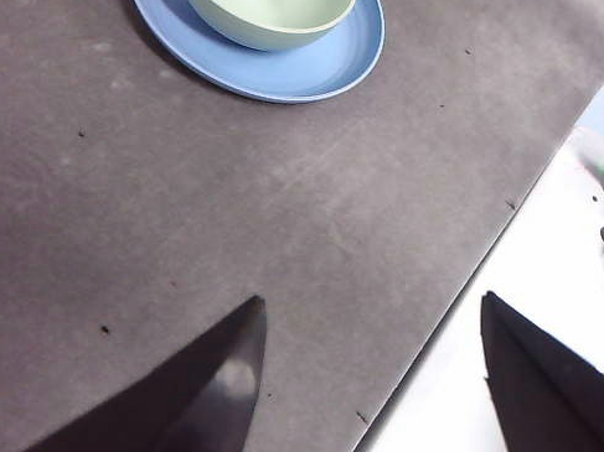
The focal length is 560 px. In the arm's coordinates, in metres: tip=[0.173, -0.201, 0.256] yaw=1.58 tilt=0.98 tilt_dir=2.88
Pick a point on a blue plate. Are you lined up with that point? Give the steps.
Blue plate: at (320, 69)
Going straight down, the gripper lands at: (220, 447)
Offset right in the picture ≈ 0.037 m
Offset up in the picture ≈ 0.275 m
Picture right, in the arm's axes = (cos(yaw), sin(yaw)) = (cos(1.58), sin(1.58)) = (-0.009, 1.000)
Picture up, in the arm's axes = (-sin(yaw), cos(yaw)) = (-1.000, -0.009)
Move = offset right × picture right + offset up × picture up = 0.037 × (-0.009, 1.000) + 0.275 × (-1.000, -0.009) = (-0.275, 0.035) m
Goal = tip + move = (0.173, -0.201) + (-0.275, 0.035) = (-0.102, -0.166) m
Distance to move = √((-0.275)² + 0.035²) = 0.277 m
Lined up (within 0.02 m)? 0.277 ≥ 0.02, so no
